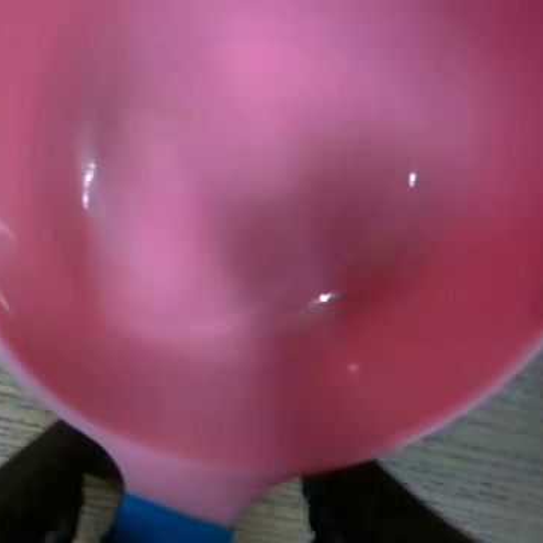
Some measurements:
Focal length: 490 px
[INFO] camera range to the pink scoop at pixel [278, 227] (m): 0.09
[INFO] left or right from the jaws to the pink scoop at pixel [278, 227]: right
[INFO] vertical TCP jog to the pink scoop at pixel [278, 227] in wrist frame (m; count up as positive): +0.04
